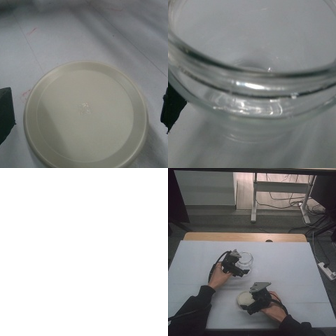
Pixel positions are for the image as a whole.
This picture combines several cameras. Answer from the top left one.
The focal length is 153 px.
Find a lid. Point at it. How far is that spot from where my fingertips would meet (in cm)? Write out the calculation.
Where the fingertips would meet: at (85, 92), depth: about 11.2 cm
Lid: at (86, 115), depth: about 11.8 cm
Forward = object depth - fingertip depth = 11.8 - 11.2 = 0.6 cm
Right of the fingertips: about 0.1 cm
Down from the fingertips: about 1.8 cm
Distance = sqrt(forward^2 + right^2 + down^2) = sqrt(0.6^2 + 0.1^2 + 1.8^2) = 1.9 cm
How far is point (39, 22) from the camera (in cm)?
18.2
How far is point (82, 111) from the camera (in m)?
0.12
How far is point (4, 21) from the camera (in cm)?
18.8
